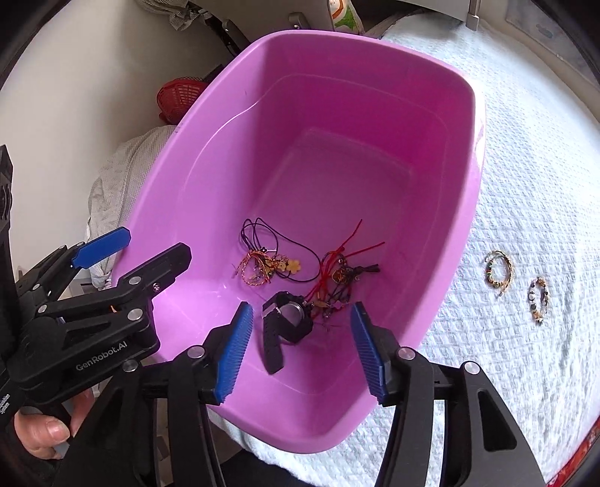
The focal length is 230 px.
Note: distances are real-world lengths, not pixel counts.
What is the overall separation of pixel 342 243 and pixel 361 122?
0.17 meters

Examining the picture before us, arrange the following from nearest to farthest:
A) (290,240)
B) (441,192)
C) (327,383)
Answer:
(441,192), (327,383), (290,240)

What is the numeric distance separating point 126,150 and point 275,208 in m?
0.70

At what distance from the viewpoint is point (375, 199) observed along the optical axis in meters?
0.31

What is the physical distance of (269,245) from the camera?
13.29 inches

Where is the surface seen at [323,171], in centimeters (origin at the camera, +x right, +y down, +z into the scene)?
(3.4, -12.7, 33.2)

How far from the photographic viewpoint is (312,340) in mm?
308

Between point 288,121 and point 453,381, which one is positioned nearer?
point 453,381

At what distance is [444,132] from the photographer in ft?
0.61

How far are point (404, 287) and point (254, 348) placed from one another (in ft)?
0.55

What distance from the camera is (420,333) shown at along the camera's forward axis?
0.379 ft

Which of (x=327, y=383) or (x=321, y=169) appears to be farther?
(x=321, y=169)

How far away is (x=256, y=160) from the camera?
296 millimetres

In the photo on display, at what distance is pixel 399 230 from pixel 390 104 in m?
0.16

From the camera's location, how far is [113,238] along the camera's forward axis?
5.76 inches

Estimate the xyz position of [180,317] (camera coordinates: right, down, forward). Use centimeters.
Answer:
(-12.7, 6.6, 21.5)

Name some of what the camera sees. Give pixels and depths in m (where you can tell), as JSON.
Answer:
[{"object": "black cord necklace", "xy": [275, 244]}, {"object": "white bedspread", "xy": [525, 168]}, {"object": "black watch", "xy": [286, 320], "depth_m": 0.263}]

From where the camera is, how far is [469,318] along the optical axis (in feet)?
0.84
